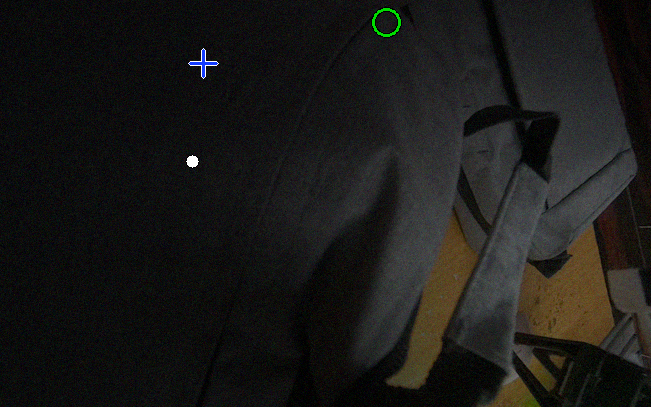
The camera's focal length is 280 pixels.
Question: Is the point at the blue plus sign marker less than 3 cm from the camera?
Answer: No

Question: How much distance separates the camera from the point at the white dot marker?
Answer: 6.6 cm

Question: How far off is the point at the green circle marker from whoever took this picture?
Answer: 9.6 cm

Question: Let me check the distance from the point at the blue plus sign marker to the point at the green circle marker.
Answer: 6.4 cm

